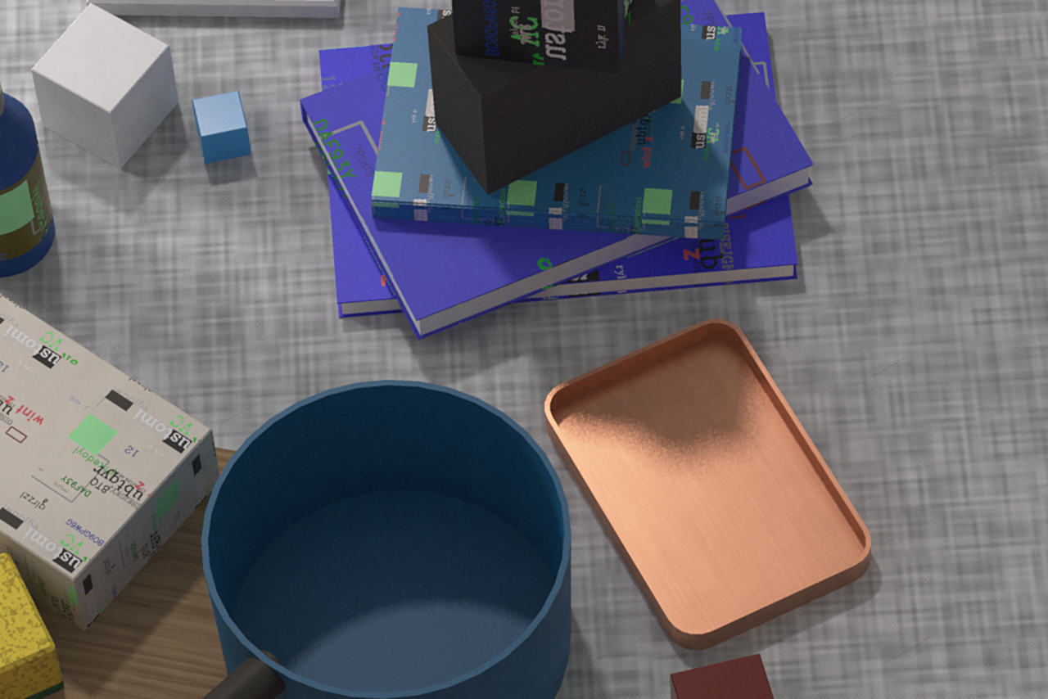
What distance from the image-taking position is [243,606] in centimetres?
234.3

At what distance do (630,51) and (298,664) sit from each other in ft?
1.114

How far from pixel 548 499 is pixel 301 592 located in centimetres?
13.8

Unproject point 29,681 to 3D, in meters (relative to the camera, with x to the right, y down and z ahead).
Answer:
(-0.232, 0.156, 2.305)

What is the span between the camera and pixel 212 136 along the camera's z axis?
8.106 feet

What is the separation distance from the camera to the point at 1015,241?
244.7cm

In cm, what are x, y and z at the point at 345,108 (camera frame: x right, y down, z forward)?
(-8.9, -12.1, 246.6)

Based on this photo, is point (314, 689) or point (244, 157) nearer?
point (314, 689)

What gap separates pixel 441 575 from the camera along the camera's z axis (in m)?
2.348

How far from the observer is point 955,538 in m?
2.356

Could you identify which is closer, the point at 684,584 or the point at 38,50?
the point at 684,584

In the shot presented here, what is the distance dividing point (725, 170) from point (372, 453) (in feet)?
0.761

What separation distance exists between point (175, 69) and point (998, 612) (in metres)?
0.521

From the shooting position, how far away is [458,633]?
233.1cm

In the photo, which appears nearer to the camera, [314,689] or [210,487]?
[314,689]

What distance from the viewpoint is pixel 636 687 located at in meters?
2.318

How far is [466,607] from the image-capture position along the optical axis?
2338mm
